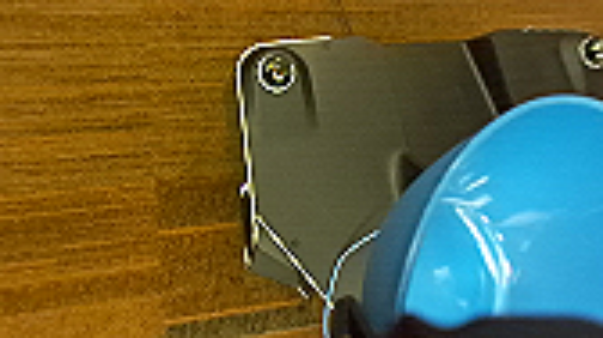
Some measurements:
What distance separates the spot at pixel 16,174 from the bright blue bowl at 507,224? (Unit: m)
0.844 m
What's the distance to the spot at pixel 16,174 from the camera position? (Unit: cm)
66.0 cm
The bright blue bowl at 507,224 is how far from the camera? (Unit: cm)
17.1 cm
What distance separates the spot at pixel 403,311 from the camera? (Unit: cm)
10.6 cm
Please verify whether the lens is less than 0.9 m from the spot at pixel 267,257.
yes
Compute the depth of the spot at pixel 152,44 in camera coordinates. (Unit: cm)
73.1 cm
